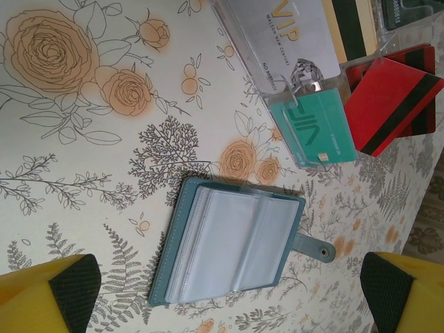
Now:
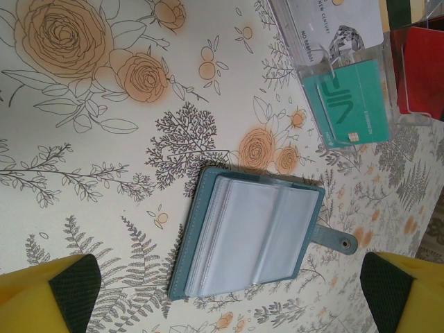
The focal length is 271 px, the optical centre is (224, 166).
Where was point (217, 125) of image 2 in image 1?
[199, 138]
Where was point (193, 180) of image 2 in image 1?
[174, 190]
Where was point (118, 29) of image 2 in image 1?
[104, 47]
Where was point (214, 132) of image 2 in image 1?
[196, 144]
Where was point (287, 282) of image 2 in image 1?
[268, 290]
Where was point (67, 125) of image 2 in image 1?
[52, 136]
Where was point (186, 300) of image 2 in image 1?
[166, 306]
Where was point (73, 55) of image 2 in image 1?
[59, 71]
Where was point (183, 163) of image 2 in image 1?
[165, 173]
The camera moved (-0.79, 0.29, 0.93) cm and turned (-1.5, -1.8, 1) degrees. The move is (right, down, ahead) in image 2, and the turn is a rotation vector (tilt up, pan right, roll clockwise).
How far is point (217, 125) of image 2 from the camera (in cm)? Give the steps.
In image 1: (199, 138)
Lens distortion: small
Without the rotation = (199, 138) rotated by (1.5, 1.8, -1) degrees = (207, 131)
Parallax in x = 207 − 217 = -10 px
Pixels from centre = 207 − 224 = -17 px
Depth = (focal length × move right − pixels from centre × move ahead) ÷ parallax = (271 × (-0.79) − (-17) × 0.93) ÷ (-10) = (-214.09 − (-15.81)) ÷ (-10) = -198.28 ÷ (-10) = 19.8 cm
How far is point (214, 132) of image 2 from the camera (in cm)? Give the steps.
In image 1: (196, 144)
Lens distortion: small
Without the rotation = (196, 144) rotated by (1.5, 1.8, -1) degrees = (204, 137)
Parallax in x = 204 − 214 = -10 px
Pixels from centre = 204 − 224 = -20 px
Depth = (focal length × move right − pixels from centre × move ahead) ÷ parallax = (271 × (-0.79) − (-20) × 0.93) ÷ (-10) = (-214.09 − (-18.6)) ÷ (-10) = -195.49 ÷ (-10) = 19.5 cm
